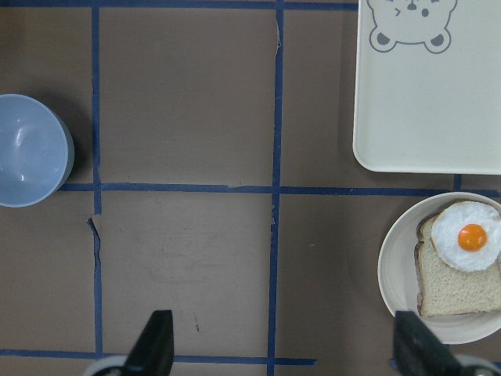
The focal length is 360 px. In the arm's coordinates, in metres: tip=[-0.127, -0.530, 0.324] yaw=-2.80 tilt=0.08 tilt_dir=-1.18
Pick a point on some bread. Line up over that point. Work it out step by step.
Bread: pixel (449, 290)
Where the gripper would land: (265, 224)
Error right in the picture: about 0.236 m
Error up in the picture: about -0.088 m
Picture right, in the arm's axes = (cos(yaw), sin(yaw)) = (cos(-2.80), sin(-2.80)) = (-0.942, -0.335)
Picture up, in the arm's axes = (-sin(yaw), cos(yaw)) = (0.335, -0.942)
Move = error right * picture right + error up * picture up = 0.236 * (-0.942, -0.335) + (-0.088) * (0.335, -0.942) = (-0.252, 0.004) m
Goal = tip + move = (-0.127, -0.530) + (-0.252, 0.004) = (-0.379, -0.526) m
Distance to move = sqrt((-0.252)^2 + 0.004^2) = 0.252 m
Lined up before the move (within 0.02 m)? 0.252 >= 0.02, so no
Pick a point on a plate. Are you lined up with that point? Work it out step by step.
Plate: pixel (397, 278)
Where the gripper would land: (265, 224)
Error right in the picture: about 0.174 m
Error up in the picture: about -0.075 m
Picture right, in the arm's axes = (cos(yaw), sin(yaw)) = (cos(-2.80), sin(-2.80)) = (-0.942, -0.335)
Picture up, in the arm's axes = (-sin(yaw), cos(yaw)) = (0.335, -0.942)
Move = error right * picture right + error up * picture up = 0.174 * (-0.942, -0.335) + (-0.075) * (0.335, -0.942) = (-0.189, 0.012) m
Goal = tip + move = (-0.127, -0.530) + (-0.189, 0.012) = (-0.316, -0.518) m
Distance to move = sqrt((-0.189)^2 + 0.012^2) = 0.189 m
Lined up (within 0.02 m)? 0.189 >= 0.02, so no
